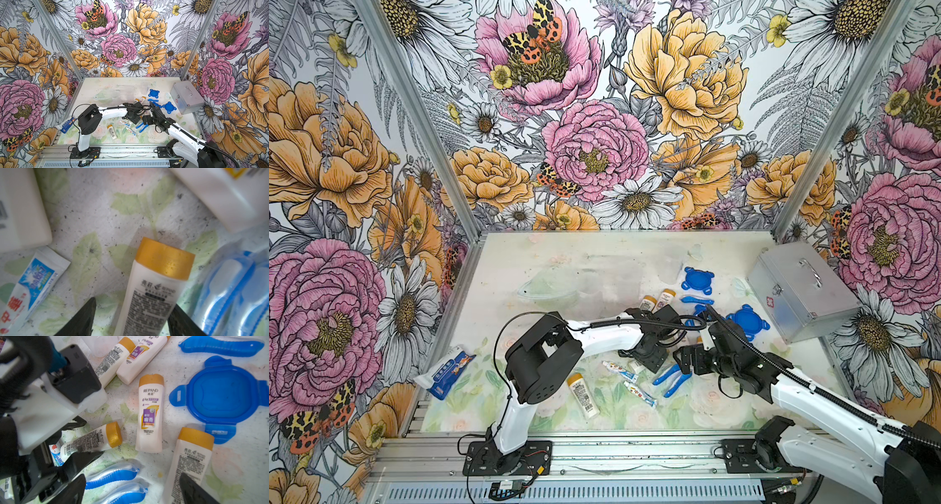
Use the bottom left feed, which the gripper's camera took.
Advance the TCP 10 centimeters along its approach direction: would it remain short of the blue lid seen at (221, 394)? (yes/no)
no
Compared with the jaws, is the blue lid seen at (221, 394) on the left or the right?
right
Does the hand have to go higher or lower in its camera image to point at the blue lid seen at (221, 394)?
up
